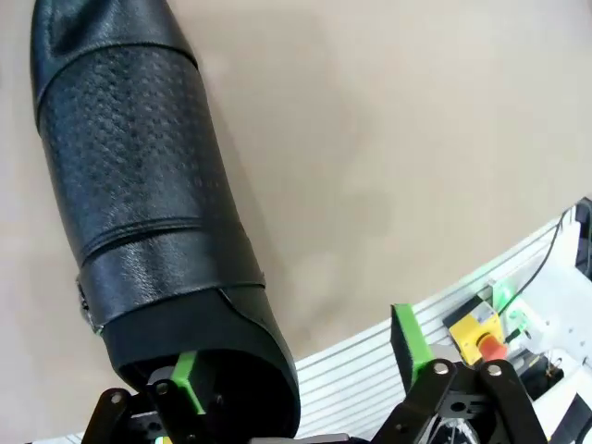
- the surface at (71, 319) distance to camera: 7.5in
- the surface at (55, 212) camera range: 6.3in
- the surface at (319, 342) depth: 9.8in
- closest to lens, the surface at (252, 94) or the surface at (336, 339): the surface at (252, 94)
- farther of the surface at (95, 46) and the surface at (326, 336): the surface at (326, 336)
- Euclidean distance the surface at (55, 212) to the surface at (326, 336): 8.2in
